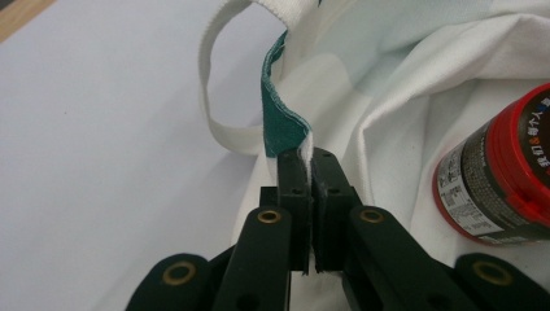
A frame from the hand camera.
Q1. Where along the depth axis is the point at (413, 176), counting from the camera?
A1. 7.0 inches

Q2. Check: the point at (209, 252) nearer than 3 inches to camera? Write 1 for yes and 0 for no.
A2. 0

Q3. What distance separates the point at (96, 230) from the camera?
A3. 7.4 inches

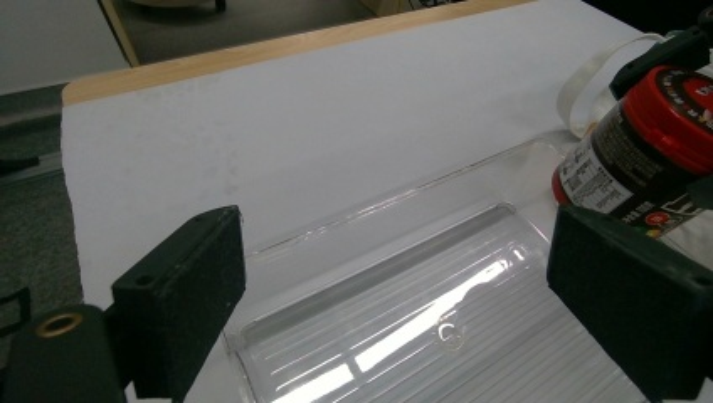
Q4. Where along the depth axis is the point at (244, 20), counting from the camera?
A4. 66.0 inches

Q5. Check: the point at (169, 210) nearer than 5 inches to camera? Write 1 for yes and 0 for no.
A5. 0

Q6. What distance separates the point at (47, 59) from the camera?
A6. 44.8 inches

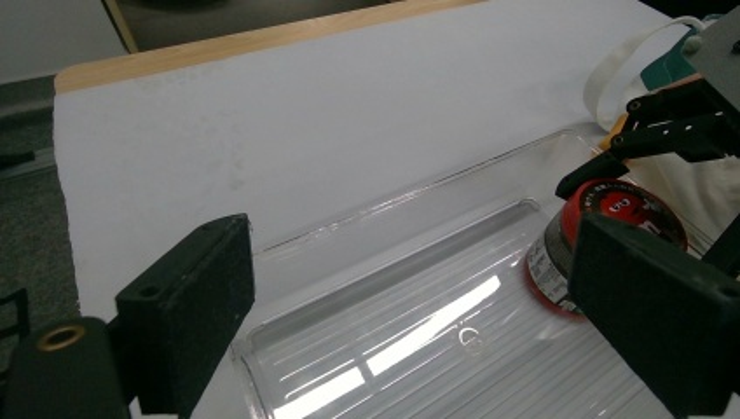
Q7. Where along the depth axis is the point at (665, 273), counting from the camera?
A7. 2.6 inches

Q8. Check: the point at (379, 199) nearer than 7 inches to camera? Write 1 for yes and 0 for no.
A8. 0

Q9. What distance separates the point at (227, 267) from the camera?
A9. 3.2 inches

